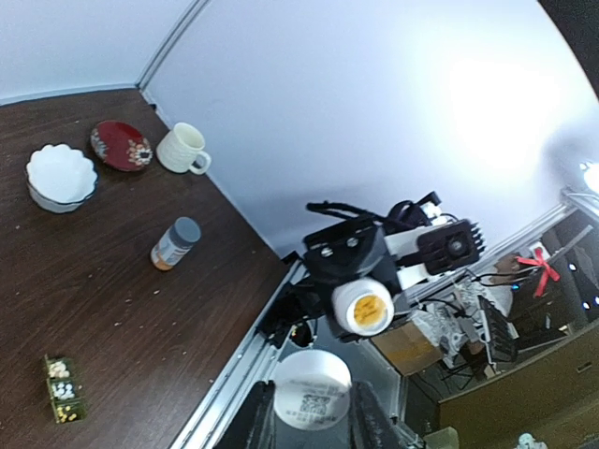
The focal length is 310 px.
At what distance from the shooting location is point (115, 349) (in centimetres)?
39.7

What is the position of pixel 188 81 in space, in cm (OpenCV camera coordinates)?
(-34.5, -43.8, 79.6)

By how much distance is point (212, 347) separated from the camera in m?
0.539

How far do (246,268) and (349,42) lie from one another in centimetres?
59.5

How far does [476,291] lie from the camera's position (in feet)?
2.358

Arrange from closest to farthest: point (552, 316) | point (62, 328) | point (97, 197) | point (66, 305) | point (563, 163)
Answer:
point (62, 328), point (66, 305), point (97, 197), point (563, 163), point (552, 316)

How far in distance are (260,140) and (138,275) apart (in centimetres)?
47.8

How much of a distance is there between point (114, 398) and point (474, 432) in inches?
116.14

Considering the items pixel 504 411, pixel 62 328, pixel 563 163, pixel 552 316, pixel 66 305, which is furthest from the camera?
pixel 552 316

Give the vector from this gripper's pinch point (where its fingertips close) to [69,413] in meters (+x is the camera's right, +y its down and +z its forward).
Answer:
(-0.316, 0.185, 0.193)

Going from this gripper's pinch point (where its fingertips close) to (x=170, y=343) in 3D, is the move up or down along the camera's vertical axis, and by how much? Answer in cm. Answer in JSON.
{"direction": "down", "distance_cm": 13.4}

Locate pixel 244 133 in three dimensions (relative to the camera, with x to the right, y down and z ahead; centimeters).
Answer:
(-17.1, -27.1, 81.4)

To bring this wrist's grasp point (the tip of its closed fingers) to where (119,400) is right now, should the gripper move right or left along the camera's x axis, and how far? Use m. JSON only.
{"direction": "left", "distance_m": 0.274}

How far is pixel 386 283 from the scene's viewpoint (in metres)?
0.252

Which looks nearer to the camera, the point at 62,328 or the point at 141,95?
the point at 62,328

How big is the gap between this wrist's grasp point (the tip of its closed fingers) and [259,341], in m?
0.575

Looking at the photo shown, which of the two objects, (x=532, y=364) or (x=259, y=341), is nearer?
(x=259, y=341)

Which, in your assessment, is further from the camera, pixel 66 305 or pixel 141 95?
pixel 141 95

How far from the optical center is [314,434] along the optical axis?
576 mm

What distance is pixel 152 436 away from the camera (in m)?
0.357

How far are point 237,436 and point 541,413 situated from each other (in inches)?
116.91

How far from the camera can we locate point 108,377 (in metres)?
0.363

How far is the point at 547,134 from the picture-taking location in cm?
58.9

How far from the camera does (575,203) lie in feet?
1.891

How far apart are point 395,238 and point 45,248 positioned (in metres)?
0.508

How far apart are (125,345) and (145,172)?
1.310ft

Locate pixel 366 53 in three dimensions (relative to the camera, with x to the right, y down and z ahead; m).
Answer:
(0.137, -0.422, 0.652)
